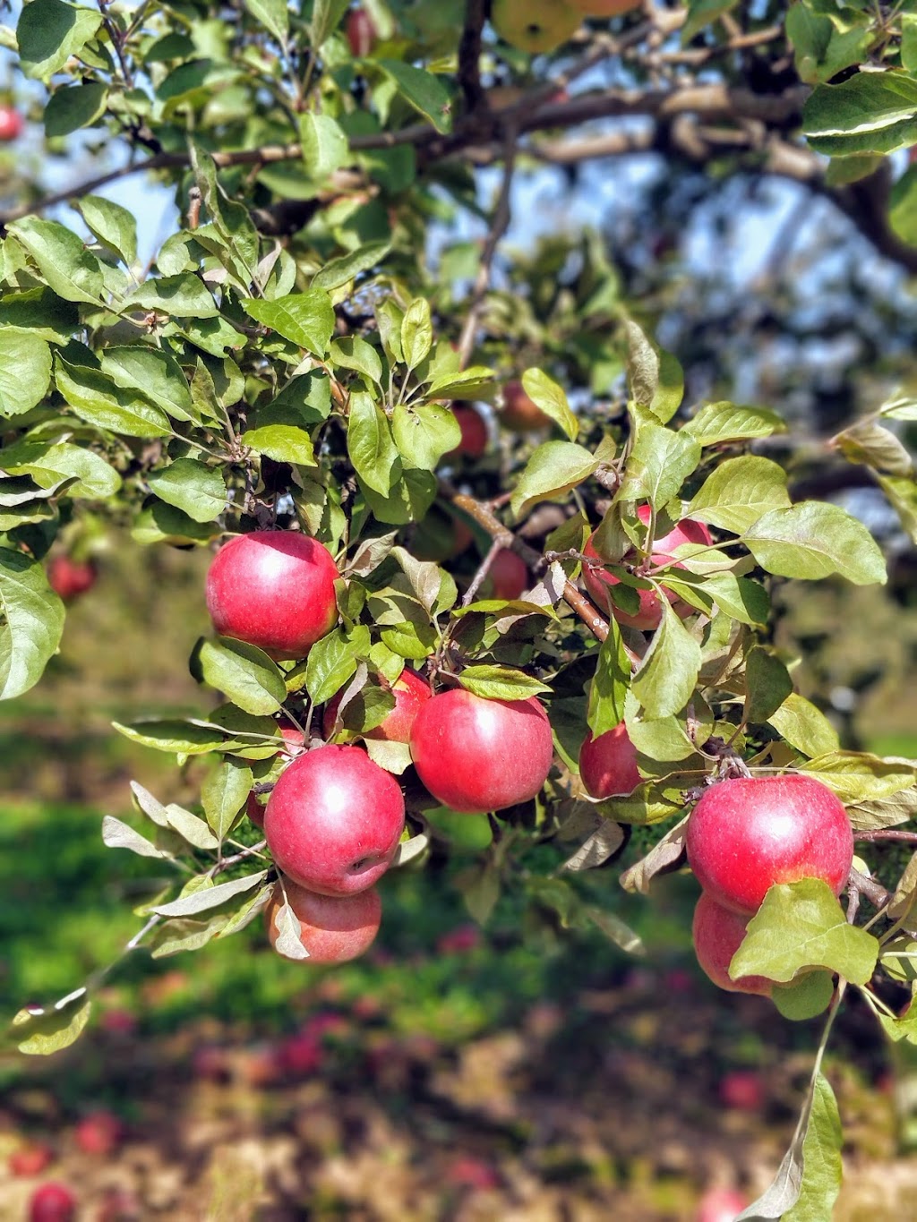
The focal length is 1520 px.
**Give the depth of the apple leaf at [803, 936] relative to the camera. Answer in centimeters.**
65.1cm

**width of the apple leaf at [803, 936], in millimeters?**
43mm

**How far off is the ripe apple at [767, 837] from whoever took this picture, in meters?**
0.683m

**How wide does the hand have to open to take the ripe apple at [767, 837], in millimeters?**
75mm

